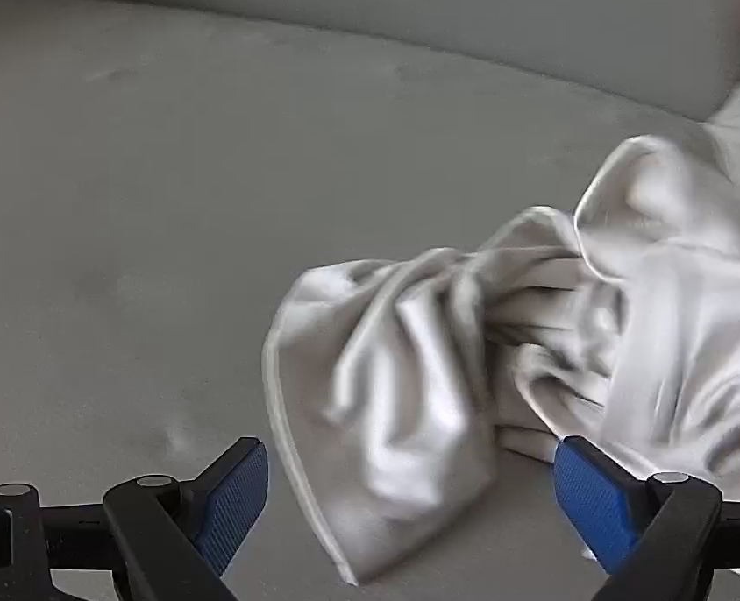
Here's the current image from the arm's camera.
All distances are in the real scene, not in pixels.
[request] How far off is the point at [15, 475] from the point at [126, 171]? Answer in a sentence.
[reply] The real-world distance between the point at [126, 171] and the point at [15, 475] is approximately 18.6 cm.
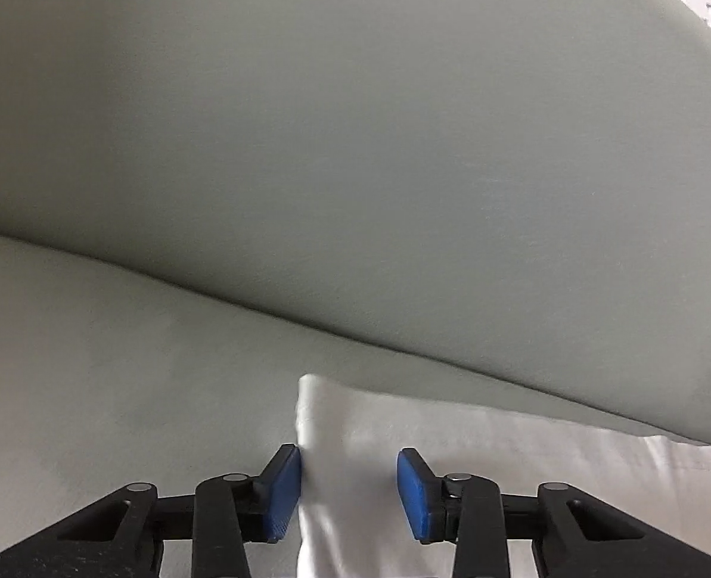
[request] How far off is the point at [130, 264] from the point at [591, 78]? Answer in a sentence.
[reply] The real-world distance between the point at [591, 78] and the point at [130, 264] is approximately 25.1 cm.
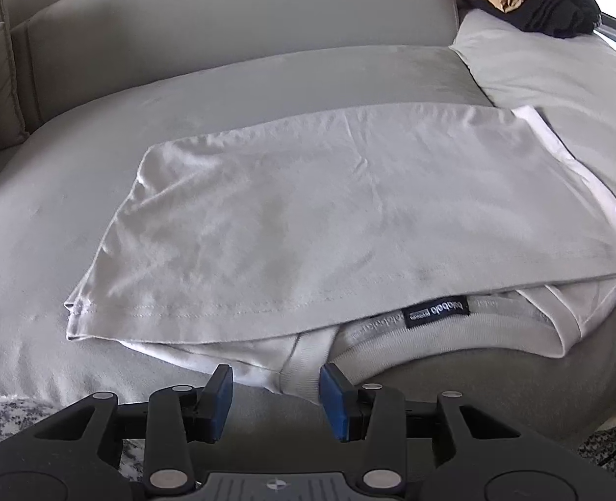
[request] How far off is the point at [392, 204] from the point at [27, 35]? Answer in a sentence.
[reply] The real-world distance between the point at [27, 35] and the point at [392, 204] is approximately 83.5 cm.
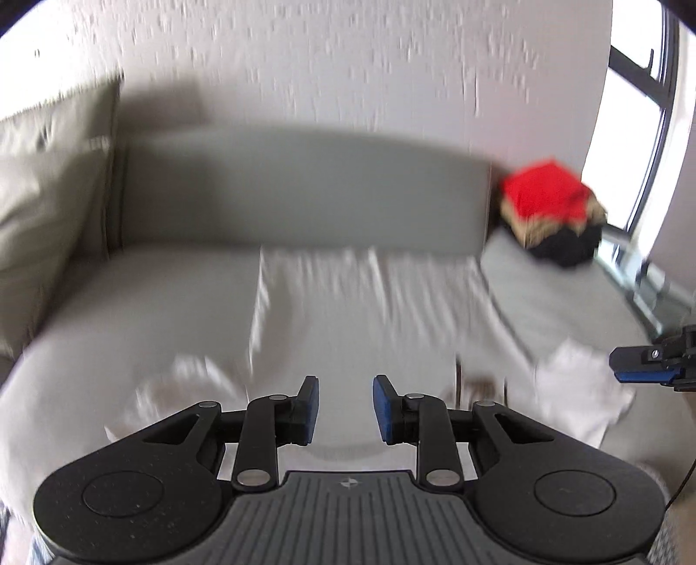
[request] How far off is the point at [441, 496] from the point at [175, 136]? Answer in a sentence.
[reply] The real-world distance between the point at [175, 136] and the point at [441, 496] is approximately 78.3 cm.
